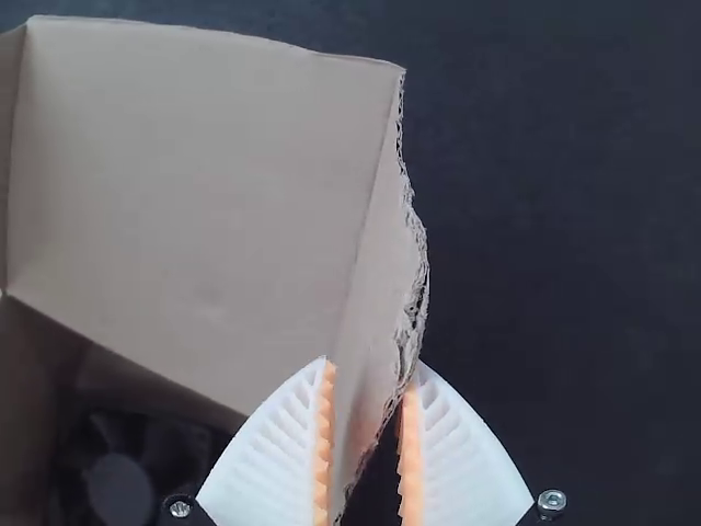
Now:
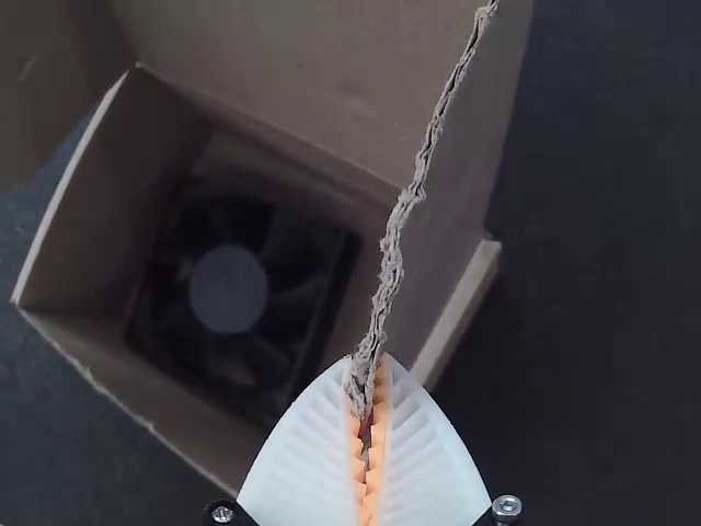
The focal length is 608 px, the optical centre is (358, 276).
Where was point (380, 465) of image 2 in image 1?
moved
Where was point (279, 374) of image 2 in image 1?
out of view
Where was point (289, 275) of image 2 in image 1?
[169, 479]
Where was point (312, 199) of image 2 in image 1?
[183, 403]
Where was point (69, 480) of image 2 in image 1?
out of view
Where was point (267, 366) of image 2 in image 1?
out of view
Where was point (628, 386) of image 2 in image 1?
out of view
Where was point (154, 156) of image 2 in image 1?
[38, 371]
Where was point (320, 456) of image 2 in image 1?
moved
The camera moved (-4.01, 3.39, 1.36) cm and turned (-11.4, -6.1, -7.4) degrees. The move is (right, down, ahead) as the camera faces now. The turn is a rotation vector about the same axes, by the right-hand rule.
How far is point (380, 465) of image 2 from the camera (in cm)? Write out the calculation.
Match in image 1: it moved, so can't triangulate
Depth by eye: about 11.4 cm
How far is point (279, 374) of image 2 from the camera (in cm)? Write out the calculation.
Match in image 1: out of view, so can't triangulate
Depth by eye: about 27.8 cm
